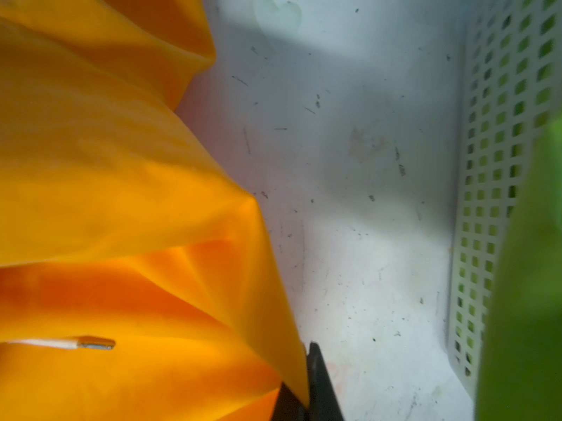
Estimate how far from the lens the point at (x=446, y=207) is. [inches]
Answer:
Depth: 7.1 inches.
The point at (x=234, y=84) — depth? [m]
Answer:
Estimated at 0.169 meters.
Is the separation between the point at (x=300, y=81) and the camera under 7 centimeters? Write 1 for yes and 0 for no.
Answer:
0
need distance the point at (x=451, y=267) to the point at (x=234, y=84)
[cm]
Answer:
Best guess: 21.3 centimeters.
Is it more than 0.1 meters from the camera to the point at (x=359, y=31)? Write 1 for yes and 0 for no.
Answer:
1
